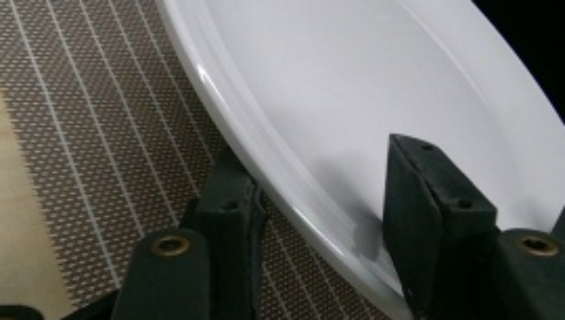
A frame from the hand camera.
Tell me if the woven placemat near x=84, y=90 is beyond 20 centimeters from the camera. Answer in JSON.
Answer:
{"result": false}
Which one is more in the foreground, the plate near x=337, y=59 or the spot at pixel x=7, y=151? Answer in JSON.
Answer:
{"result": "spot at pixel x=7, y=151"}
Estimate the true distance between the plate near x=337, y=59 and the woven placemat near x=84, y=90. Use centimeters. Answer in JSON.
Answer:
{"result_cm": 9.0}
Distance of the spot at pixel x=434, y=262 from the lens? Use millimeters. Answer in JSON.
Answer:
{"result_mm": 74}
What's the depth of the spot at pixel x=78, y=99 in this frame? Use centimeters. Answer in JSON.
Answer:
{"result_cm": 15.4}
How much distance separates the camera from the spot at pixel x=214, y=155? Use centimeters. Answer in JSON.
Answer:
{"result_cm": 17.8}
